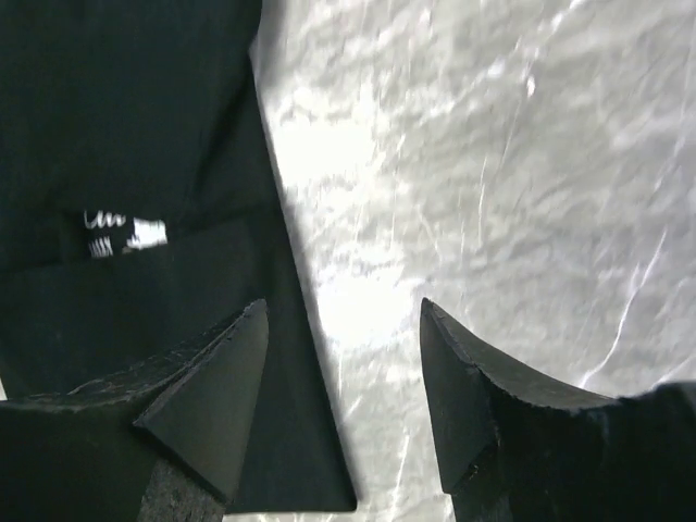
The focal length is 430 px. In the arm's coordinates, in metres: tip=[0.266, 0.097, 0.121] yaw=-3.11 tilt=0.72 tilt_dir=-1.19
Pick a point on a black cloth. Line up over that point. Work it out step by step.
Black cloth: pixel (132, 119)
Where the gripper would land: (403, 252)
Gap right in the image ~ -0.176 m
Gap up in the image ~ 0.081 m
Image right, in the arm's axes = (cos(yaw), sin(yaw)) = (cos(-3.11), sin(-3.11)) = (-1.000, -0.032)
Image up, in the arm's axes = (-sin(yaw), cos(yaw)) = (0.032, -1.000)
Move = gap right * image right + gap up * image up = -0.176 * (-1.000, -0.032) + 0.081 * (0.032, -1.000) = (0.179, -0.075) m
New position = tip + move = (0.266, 0.097) + (0.179, -0.075) = (0.445, 0.022) m
Length of the move = sqrt(0.179**2 + (-0.075)**2) = 0.194 m
Lined up to begin with (within 0.02 m)? 0.194 >= 0.02, so no
